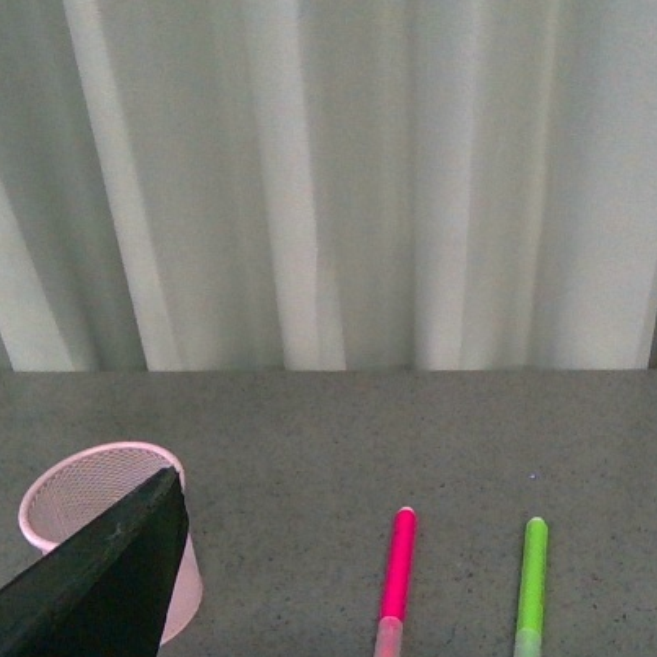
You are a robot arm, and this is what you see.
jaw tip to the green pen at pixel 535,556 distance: 0.372 meters
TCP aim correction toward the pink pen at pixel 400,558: left: 0.000 meters, down: 0.274 meters
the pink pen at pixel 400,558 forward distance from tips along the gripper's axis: 0.231 meters
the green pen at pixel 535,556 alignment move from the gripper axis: right: 0.091 meters, down: 0.275 meters
